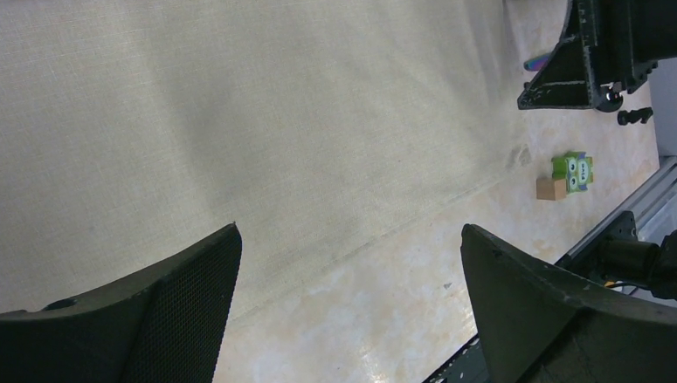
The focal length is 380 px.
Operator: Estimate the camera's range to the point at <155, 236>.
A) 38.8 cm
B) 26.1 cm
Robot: B
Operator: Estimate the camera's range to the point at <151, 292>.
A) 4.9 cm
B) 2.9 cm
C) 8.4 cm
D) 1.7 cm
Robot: C
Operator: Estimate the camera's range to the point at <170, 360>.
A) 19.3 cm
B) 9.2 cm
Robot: B
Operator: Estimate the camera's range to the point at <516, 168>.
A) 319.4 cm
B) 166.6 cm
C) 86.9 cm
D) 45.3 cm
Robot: D
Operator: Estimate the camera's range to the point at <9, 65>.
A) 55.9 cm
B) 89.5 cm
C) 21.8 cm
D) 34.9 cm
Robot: C
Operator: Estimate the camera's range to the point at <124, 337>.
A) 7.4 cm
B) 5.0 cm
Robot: A
